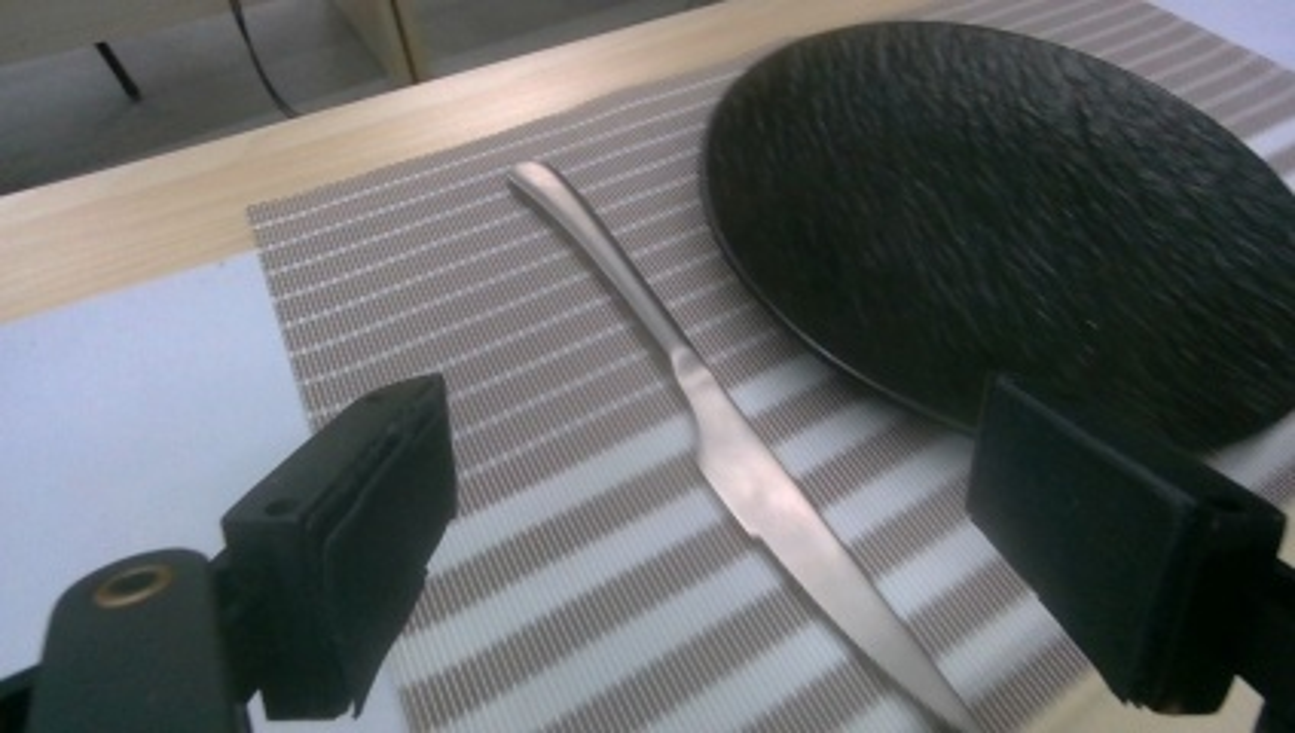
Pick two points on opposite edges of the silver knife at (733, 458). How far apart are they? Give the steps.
Physical span ≈ 1.9 cm
Edge pixels: (706, 479), (758, 440)
Span in the image = √((758 - 706)² + (479 - 440)²) = 65 px
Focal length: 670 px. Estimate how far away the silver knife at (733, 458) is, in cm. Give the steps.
Depth = focal length × physical span / span in the image = 670 × 1.9 / 65 = 19.6 cm
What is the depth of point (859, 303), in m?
0.21
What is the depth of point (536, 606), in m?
0.17
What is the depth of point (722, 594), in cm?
16.9
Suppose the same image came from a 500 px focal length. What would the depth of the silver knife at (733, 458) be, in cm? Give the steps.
Depth = focal length × physical span / span in the image = 500 × 1.9 / 65 = 14.6 cm
